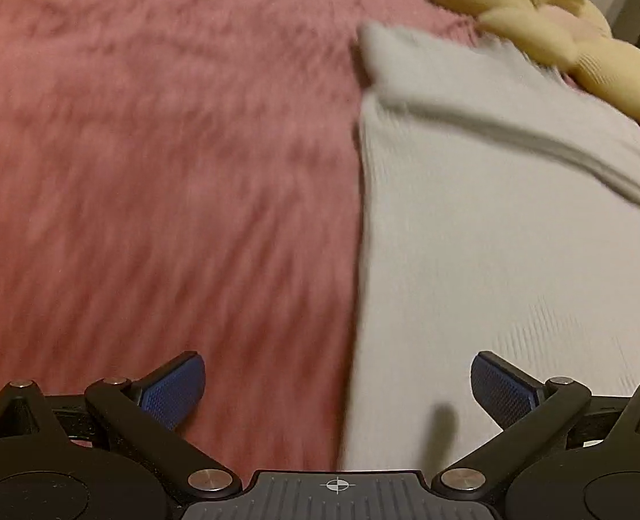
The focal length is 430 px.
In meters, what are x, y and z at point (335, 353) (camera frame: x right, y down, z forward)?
(0.007, 0.041, 0.184)

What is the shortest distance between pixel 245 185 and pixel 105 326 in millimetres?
110

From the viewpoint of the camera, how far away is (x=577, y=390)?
8.7 cm

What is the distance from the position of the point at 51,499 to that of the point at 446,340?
16.5 cm

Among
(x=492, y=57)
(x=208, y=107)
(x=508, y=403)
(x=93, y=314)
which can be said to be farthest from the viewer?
(x=492, y=57)

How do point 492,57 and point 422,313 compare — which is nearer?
point 422,313

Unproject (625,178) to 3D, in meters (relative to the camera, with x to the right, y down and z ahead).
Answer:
(0.291, -0.077, 0.330)

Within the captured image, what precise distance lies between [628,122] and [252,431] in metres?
0.576

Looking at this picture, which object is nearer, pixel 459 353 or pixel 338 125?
pixel 459 353

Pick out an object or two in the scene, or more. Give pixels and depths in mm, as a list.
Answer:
- pink ribbed bedspread (117,171): 223 mm
- white ribbed knit garment (536,240): 245 mm

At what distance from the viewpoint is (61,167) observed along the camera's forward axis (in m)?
0.216

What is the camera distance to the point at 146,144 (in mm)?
243

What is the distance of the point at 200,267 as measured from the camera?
19.6cm

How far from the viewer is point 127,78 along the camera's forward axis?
0.290 metres

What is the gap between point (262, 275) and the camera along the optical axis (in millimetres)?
200

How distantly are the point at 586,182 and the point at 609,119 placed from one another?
0.664 feet

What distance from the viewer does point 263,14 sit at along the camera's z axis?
41.4 cm

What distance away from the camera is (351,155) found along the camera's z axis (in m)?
0.276
